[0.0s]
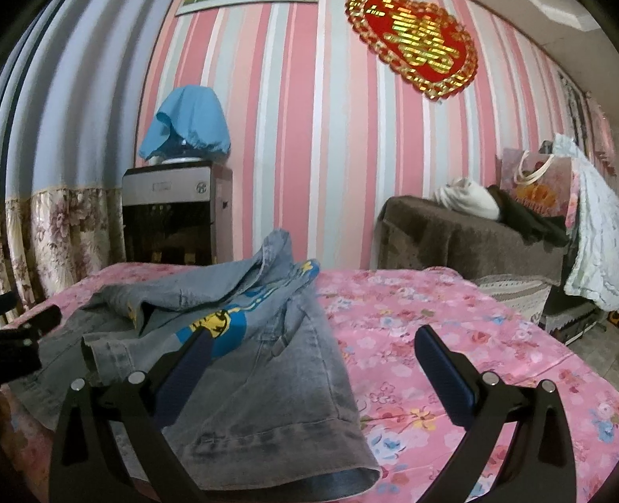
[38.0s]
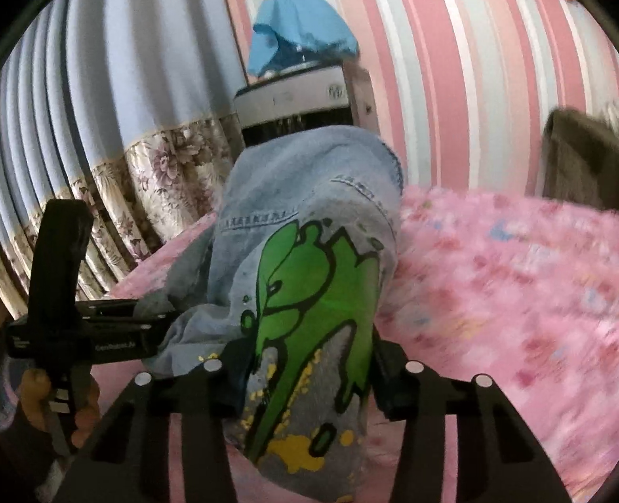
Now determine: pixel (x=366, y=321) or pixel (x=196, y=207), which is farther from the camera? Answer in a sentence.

Of the two, pixel (x=366, y=321) and pixel (x=196, y=207), the farther is pixel (x=196, y=207).

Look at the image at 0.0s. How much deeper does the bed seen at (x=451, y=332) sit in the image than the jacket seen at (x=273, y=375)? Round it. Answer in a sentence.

Along the optical axis, the bed seen at (x=451, y=332) is offset behind the jacket seen at (x=273, y=375) by 13 cm.

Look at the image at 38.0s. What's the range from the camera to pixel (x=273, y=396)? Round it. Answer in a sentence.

The distance between the lens and pixel (x=273, y=396) is 7 cm.

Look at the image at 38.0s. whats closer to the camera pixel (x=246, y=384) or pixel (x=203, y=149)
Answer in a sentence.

Of pixel (x=246, y=384) and pixel (x=203, y=149), nearest the camera position is pixel (x=246, y=384).

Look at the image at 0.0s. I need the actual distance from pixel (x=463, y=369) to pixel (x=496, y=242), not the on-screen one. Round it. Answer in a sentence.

The estimated distance from pixel (x=496, y=242) to pixel (x=463, y=369) is 75 cm.

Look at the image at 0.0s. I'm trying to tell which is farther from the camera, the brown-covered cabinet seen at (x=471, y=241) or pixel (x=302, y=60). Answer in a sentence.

Between the brown-covered cabinet seen at (x=471, y=241) and pixel (x=302, y=60), the greater distance from the camera belongs to pixel (x=302, y=60).

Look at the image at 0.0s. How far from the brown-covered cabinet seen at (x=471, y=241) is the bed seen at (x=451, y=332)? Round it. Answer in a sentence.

Going straight from the bed seen at (x=451, y=332) to the brown-covered cabinet seen at (x=471, y=241) covers 42 cm.

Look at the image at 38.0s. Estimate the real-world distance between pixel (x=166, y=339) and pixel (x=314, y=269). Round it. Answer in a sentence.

From pixel (x=166, y=339) to pixel (x=314, y=269) it is 12 cm.

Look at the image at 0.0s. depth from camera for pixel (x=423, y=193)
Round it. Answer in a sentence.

Measured from the camera, pixel (x=423, y=193) is 106 cm away.

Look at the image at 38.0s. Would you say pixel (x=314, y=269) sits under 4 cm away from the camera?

No.

